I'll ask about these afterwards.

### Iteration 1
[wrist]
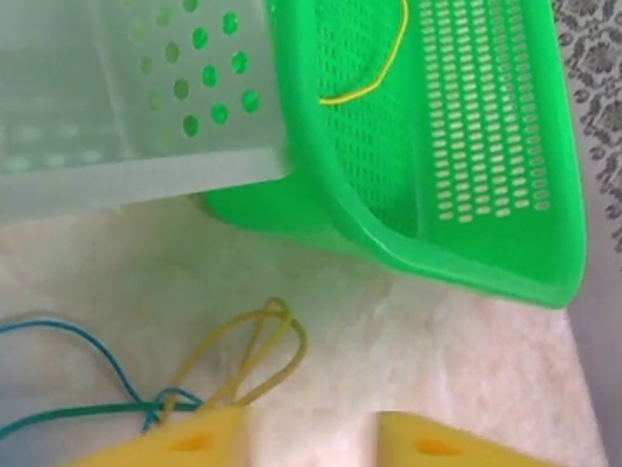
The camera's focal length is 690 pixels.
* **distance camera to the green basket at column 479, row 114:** 0.451 m

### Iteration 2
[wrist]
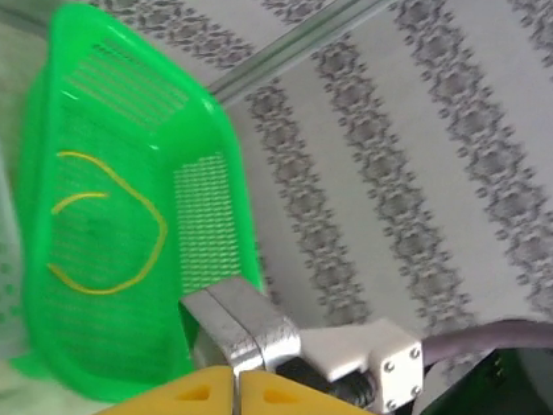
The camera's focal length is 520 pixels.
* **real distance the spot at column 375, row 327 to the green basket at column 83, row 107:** 0.493 m
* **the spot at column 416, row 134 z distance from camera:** 0.742 m
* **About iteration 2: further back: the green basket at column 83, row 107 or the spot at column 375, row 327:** the green basket at column 83, row 107
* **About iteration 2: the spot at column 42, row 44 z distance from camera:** 0.555 m
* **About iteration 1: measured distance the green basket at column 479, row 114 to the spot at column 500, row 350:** 0.180 m
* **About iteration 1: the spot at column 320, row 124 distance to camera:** 0.226 m
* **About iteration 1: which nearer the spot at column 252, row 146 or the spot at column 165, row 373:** the spot at column 252, row 146
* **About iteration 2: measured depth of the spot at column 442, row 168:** 0.723 m
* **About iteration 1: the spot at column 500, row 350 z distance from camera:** 0.516 m
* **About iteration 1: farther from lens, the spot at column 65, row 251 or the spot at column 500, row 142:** the spot at column 500, row 142
